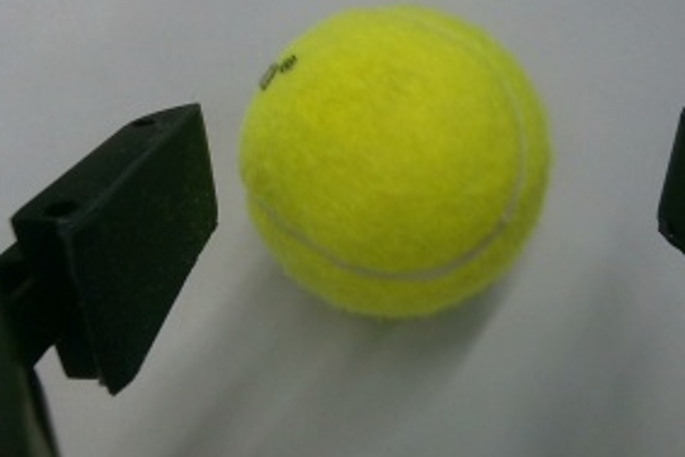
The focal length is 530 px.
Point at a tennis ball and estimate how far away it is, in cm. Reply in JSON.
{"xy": [395, 146], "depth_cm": 8.4}
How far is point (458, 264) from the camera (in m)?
0.09
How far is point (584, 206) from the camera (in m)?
0.15
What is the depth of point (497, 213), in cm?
9.1
